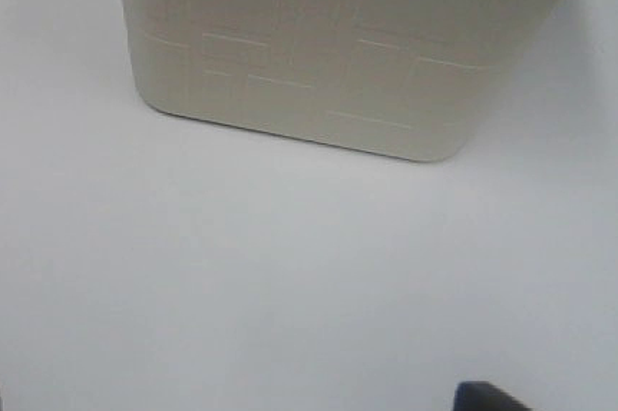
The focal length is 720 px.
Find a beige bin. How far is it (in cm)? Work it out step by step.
Position in the image: (340, 42)
Opposite edges: (128, 45), (524, 45)
Apparent span = 524 - 128 = 396 px
Actual span ≈ 17.9 cm
Distance from the camera = focal length × actual span / apparent span = 720 × 17.9 / 396 = 32.5 cm
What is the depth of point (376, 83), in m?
0.33
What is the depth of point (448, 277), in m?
0.35
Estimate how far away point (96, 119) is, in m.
0.39
